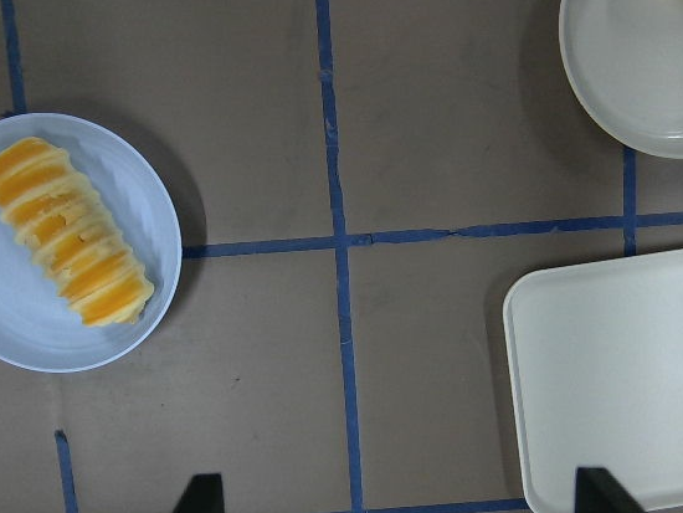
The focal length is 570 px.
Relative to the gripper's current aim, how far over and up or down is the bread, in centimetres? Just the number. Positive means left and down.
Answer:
(22.9, -7.5)
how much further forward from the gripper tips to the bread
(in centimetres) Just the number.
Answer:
27.0
